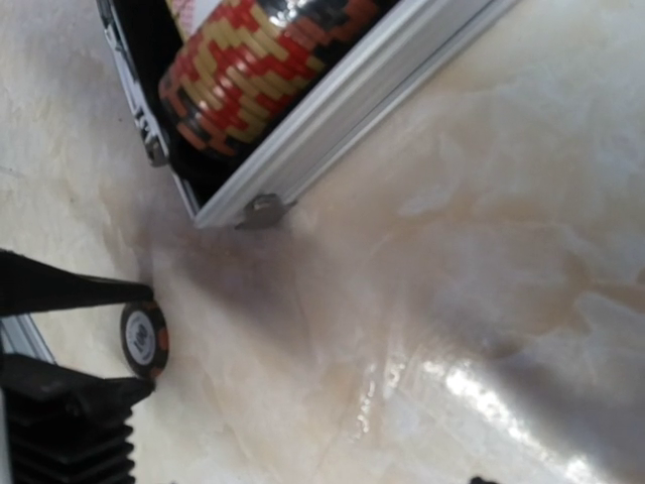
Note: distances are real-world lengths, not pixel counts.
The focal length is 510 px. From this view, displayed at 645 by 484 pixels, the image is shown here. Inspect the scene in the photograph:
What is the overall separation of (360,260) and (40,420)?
3.92 inches

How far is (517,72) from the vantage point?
0.125 meters

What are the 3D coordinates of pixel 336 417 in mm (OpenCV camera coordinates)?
(6, 58, 166)

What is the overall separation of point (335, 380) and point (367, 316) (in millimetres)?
26

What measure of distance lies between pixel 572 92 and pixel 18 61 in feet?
1.330

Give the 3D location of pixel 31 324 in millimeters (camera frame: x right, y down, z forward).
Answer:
(-206, 59, 340)

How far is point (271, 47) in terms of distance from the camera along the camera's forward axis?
0.127 metres

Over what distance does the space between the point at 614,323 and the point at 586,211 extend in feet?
0.091

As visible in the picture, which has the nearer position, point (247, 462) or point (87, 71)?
point (247, 462)

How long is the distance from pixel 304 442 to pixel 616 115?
0.465 feet

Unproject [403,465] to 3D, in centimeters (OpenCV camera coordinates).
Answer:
(2.6, 6.8, 14.9)

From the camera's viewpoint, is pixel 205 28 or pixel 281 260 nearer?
pixel 205 28

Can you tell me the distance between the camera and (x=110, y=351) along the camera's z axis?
0.264 metres

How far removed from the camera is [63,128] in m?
0.300

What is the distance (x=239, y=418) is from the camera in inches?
7.75

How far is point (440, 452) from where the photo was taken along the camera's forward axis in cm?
14.1

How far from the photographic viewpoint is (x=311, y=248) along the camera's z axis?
0.561 ft

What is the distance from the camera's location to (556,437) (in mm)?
120

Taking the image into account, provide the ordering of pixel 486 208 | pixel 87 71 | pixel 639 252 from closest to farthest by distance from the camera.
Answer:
pixel 639 252 < pixel 486 208 < pixel 87 71

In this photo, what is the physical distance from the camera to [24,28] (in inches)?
14.14

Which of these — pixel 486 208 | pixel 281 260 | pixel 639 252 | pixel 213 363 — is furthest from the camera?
pixel 213 363

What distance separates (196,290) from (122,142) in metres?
0.094

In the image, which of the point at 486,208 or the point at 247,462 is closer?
the point at 486,208
